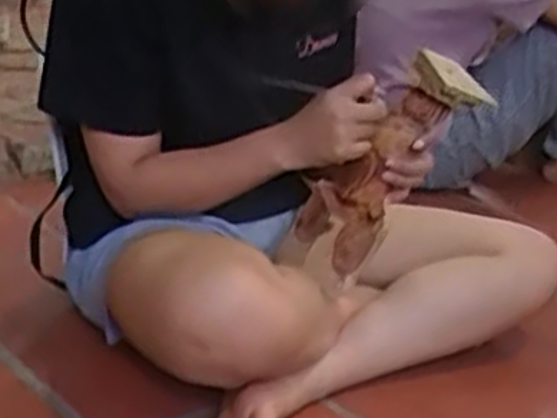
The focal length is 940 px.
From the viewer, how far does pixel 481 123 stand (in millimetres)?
1713

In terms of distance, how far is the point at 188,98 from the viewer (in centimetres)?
105.3

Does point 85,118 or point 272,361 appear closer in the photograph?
point 272,361

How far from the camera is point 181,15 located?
1.005 metres

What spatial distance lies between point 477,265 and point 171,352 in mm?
422

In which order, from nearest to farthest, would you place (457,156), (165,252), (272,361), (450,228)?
(272,361), (165,252), (450,228), (457,156)

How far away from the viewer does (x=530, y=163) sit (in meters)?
1.977

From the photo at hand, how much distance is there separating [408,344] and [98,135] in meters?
0.427

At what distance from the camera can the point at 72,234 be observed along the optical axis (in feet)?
3.987

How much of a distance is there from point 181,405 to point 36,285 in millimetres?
307

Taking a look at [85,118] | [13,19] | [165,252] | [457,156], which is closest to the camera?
[165,252]

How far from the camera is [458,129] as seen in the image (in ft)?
5.714

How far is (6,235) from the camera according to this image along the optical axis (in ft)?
4.822

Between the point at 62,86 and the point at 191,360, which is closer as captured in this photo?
the point at 191,360

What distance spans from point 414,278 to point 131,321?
0.339 metres

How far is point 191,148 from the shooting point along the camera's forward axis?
1.063 m

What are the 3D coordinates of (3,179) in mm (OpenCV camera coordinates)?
(-460, -48, 1613)

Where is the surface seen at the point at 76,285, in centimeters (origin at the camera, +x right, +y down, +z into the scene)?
(-24.6, 9.4, 115.9)

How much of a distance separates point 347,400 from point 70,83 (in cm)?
46.6

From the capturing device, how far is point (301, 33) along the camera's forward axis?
1119mm

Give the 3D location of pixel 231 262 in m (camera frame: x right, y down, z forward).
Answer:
(-0.044, 0.051, 0.888)

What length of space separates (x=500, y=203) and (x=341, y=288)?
738 mm
